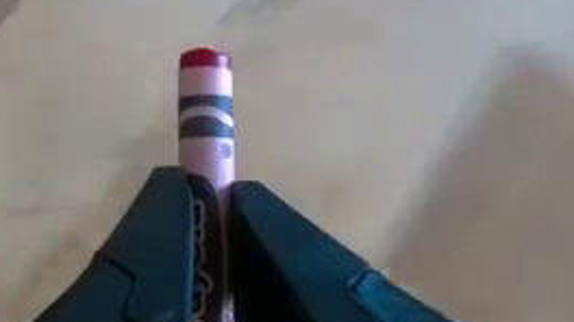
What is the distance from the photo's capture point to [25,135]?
13.3 centimetres

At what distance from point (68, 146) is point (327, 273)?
0.245 feet

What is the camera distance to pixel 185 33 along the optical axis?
0.141 m

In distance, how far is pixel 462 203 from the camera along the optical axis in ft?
0.485

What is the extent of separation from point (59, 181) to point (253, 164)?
3.8 cm

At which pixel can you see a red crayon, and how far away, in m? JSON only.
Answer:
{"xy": [203, 118], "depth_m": 0.106}

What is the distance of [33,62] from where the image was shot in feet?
0.442

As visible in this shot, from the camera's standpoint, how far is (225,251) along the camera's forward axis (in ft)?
0.312

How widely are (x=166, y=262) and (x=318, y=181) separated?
0.070 metres

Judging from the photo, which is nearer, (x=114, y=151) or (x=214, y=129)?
(x=214, y=129)

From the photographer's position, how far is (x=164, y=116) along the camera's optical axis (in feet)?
0.454

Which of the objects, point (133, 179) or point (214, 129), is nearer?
point (214, 129)

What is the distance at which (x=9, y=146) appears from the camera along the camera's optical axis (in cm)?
13.2

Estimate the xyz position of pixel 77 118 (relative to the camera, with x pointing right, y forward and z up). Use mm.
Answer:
(-41, 135, 8)

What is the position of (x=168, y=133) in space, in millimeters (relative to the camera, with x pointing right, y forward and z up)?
(-24, 138, 5)

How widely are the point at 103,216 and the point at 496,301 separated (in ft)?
0.252

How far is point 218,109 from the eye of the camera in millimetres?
107
